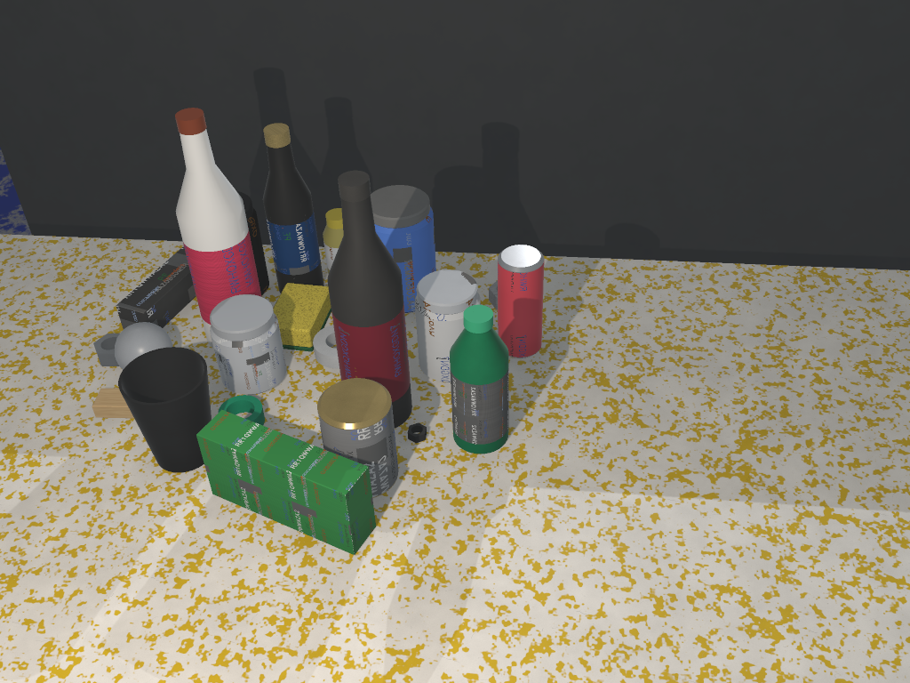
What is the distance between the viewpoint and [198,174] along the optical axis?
1.09 meters

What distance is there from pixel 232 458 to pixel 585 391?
16.14 inches

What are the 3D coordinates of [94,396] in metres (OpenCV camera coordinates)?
(-0.424, 0.064, 1.172)

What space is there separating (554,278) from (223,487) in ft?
1.73

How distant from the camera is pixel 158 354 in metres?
1.06

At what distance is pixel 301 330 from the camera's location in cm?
120.2

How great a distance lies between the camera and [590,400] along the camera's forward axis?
3.737 feet

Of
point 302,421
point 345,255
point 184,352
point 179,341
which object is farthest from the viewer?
point 179,341

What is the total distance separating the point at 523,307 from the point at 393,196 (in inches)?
8.70

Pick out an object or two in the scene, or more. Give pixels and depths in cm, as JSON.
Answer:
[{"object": "bottle", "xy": [290, 214], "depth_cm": 122.2}, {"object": "jar", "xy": [442, 317], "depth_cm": 110.5}]

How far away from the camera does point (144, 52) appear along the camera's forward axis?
1.56 m

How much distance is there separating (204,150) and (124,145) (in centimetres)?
67.0

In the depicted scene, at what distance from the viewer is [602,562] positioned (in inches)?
37.93

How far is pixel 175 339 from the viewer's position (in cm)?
124.9

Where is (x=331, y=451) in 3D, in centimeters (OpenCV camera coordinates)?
(-12.3, 11.0, 99.7)

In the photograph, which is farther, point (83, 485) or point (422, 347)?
point (422, 347)

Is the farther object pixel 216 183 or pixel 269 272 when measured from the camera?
pixel 269 272

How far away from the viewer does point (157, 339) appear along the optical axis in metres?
1.16
